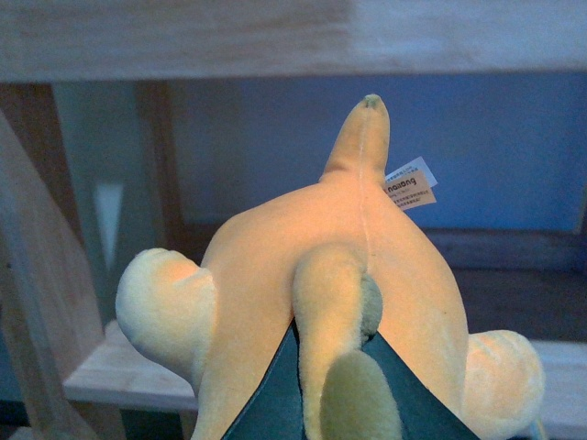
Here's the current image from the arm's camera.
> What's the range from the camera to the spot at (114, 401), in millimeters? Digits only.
317
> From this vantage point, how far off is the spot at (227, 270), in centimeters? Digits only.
14.1
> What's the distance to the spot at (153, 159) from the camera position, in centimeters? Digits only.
53.0
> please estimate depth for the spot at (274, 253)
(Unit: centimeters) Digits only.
13.1
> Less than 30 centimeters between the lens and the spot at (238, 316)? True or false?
True
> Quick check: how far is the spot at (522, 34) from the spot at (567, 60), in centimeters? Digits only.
3.0
